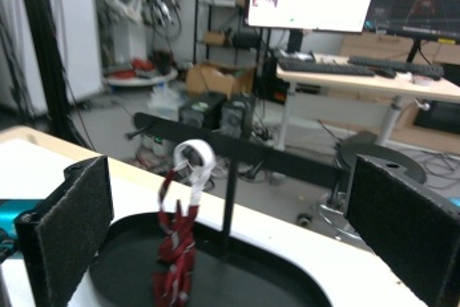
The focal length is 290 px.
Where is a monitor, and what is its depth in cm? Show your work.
Pixel: (335, 16)
Endpoints: (245, 16), (364, 16)
Span in pixels = 364 - 245 = 119 px
Actual span ≈ 59.2 cm
Distance = focal length × actual span / span in pixels = 290 × 59.2 / 119 = 144.3 cm
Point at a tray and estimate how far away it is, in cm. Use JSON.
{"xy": [250, 285], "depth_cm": 36.1}
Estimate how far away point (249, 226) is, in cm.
45.5
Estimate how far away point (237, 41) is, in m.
2.874
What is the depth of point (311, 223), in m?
1.394
